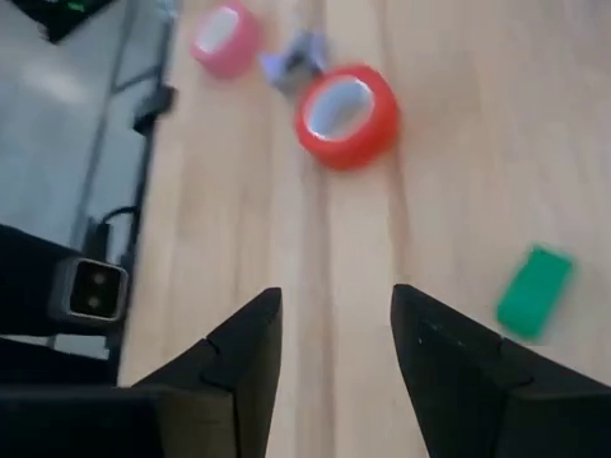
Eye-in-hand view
Suppose someone exchanges the positions of the small green block at (539, 284) and the red tape roll at (349, 116); where would the small green block at (539, 284) sit relative to the red tape roll at (349, 116) in the photo, right or left? -> left
If the photo is flipped horizontally, on which side of the red tape roll at (349, 116) would the small green block at (539, 284) appear: right or left? -> left
If the photo were read like a map with north at the top, which of the small green block at (539, 284) or the red tape roll at (349, 116) would be further south? -> the small green block
If you index the photo as a matrix with rows counted from the top, does the pink roll at (227, 33) sit in an earlier row than the red tape roll at (349, 116)? -> yes
Would a line sliding down from the top of the photo reach the small green block at (539, 284) before the pink roll at (227, 33)? -> no
